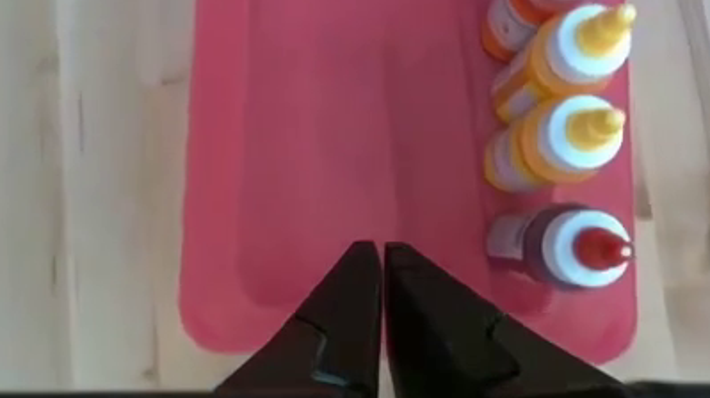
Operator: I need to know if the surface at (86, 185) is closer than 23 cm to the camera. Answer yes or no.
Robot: no
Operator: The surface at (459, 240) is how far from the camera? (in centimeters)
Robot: ~30.4 cm
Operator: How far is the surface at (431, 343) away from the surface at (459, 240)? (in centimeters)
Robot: ~23.0 cm
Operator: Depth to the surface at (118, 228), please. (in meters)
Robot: ~0.305 m
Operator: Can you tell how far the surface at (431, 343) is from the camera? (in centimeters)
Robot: ~7.8 cm
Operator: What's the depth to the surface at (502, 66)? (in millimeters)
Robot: ~310 mm
